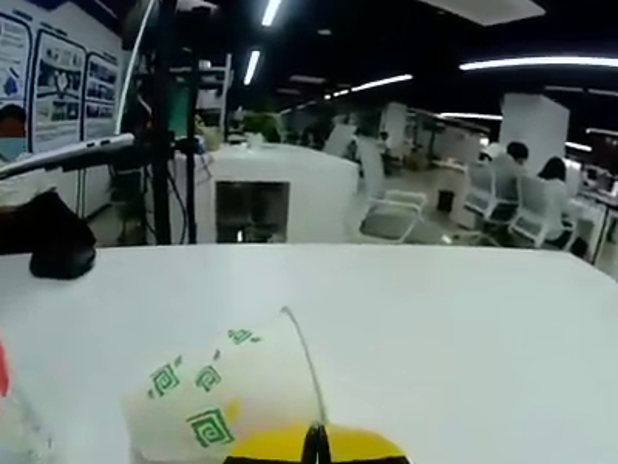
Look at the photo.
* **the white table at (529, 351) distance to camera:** 0.23 m.
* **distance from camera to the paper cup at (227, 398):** 0.12 m.
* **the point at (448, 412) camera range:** 0.17 m.
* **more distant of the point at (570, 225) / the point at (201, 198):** The point at (570, 225).
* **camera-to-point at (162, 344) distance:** 0.22 m.
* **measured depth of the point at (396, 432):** 0.16 m.
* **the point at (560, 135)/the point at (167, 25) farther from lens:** The point at (560, 135).
